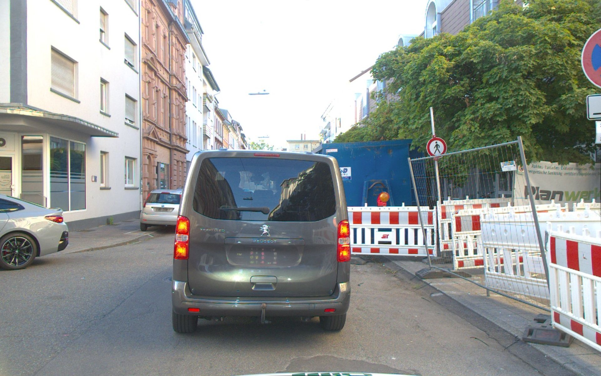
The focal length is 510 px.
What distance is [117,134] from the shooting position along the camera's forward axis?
22246 millimetres

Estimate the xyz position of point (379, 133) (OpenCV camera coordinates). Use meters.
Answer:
(2.83, -1.89, 19.36)

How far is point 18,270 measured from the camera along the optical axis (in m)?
9.51

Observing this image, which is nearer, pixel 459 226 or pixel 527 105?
pixel 459 226

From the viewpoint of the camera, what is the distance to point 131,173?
25.7 metres

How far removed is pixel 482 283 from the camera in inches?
281

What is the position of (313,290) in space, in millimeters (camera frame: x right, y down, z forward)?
(75, 986, 4970)

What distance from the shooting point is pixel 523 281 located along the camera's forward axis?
20.9ft

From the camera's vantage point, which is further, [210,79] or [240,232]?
[210,79]

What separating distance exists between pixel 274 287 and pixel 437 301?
3.24 metres

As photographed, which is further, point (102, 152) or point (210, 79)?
point (210, 79)

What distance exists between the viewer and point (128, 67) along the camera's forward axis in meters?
24.0

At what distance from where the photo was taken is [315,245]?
16.3 ft

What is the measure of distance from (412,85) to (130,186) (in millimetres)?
17379

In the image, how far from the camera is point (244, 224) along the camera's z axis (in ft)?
15.9

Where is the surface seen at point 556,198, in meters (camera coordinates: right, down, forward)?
(5.24, 0.26, 10.57)

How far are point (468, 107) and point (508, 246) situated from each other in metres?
4.47

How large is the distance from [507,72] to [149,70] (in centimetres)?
2231

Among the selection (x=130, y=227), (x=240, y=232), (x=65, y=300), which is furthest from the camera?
(x=130, y=227)

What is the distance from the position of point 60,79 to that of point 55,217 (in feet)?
27.6

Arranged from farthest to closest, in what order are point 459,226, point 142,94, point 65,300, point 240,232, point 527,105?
point 142,94, point 527,105, point 459,226, point 65,300, point 240,232

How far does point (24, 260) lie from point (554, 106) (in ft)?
34.1

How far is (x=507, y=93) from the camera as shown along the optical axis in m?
9.48
